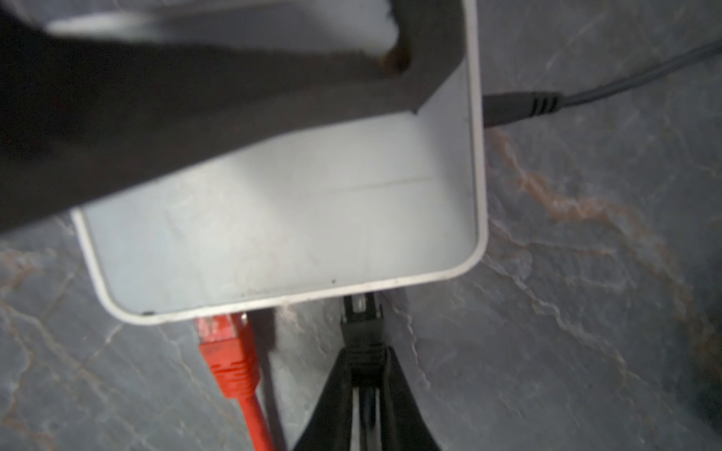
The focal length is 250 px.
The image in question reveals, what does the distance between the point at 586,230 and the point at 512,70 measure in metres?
0.06

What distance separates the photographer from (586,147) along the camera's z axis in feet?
0.28

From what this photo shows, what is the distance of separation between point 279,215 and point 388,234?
30 mm

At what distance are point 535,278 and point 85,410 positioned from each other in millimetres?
180

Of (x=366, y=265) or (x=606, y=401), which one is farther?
(x=606, y=401)

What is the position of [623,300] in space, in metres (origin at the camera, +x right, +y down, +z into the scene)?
(0.096, 0.029, 0.094)

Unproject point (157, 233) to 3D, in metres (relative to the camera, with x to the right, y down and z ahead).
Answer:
(-0.056, 0.004, 0.068)

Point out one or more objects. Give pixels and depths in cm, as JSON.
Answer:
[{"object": "red plug", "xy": [226, 351], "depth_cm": 8.5}, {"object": "white switch", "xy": [292, 218], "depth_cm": 6.8}, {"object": "black plug", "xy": [361, 328], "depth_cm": 8.1}]

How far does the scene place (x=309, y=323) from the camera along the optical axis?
0.310ft

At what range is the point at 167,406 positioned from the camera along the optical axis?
0.10 metres

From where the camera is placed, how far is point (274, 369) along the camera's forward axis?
0.10m

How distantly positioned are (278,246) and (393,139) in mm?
41

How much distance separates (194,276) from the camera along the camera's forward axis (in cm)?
7.0

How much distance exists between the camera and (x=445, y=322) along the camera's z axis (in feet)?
0.31

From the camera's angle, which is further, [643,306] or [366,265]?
[643,306]

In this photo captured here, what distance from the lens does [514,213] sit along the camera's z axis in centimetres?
8.8

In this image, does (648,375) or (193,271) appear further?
(648,375)

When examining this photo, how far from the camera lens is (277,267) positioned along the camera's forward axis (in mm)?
70
